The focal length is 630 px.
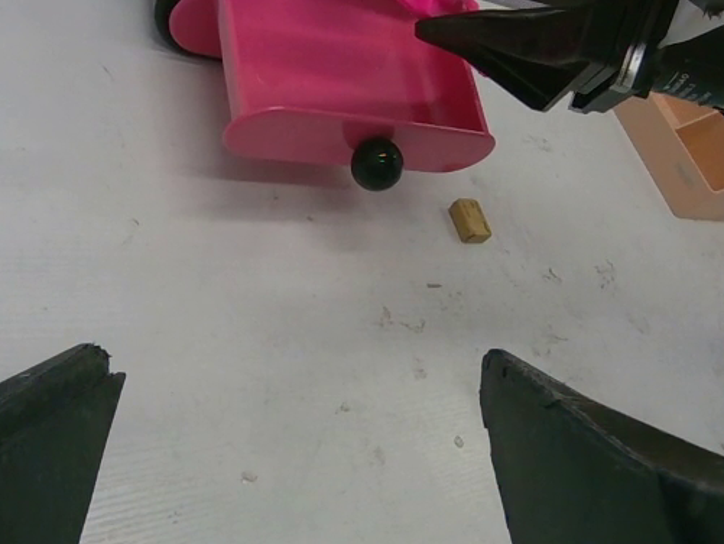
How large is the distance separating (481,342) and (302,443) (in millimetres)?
160

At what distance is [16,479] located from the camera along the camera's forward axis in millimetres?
97

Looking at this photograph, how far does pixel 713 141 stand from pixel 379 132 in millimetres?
481

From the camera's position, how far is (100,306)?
12.31 inches

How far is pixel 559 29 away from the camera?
10.26 inches

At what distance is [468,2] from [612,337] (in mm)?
296

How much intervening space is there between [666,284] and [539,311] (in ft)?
0.59

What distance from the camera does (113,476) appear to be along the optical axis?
274 millimetres

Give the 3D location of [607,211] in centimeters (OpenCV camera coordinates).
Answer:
(22.9, -5.6, 60.6)

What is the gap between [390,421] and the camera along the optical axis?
0.36 meters

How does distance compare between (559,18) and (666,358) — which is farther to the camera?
(666,358)

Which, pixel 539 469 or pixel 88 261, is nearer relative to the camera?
pixel 539 469

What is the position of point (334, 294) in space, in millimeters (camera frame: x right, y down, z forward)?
(-18, 14, 392)

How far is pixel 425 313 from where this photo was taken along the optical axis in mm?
422

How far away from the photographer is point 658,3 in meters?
0.24

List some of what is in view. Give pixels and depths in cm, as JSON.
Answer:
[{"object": "black knob", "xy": [376, 164], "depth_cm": 35.7}, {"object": "open drawer", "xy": [312, 64], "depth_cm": 39.4}]

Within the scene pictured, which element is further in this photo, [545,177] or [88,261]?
[545,177]

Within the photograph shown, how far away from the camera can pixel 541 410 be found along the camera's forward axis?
11.0 cm
